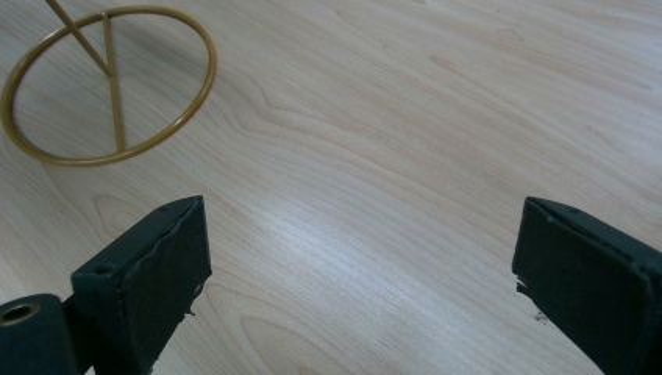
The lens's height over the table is 19.1cm.
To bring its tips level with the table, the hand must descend 8.7cm.
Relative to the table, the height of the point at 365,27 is 0.0cm.
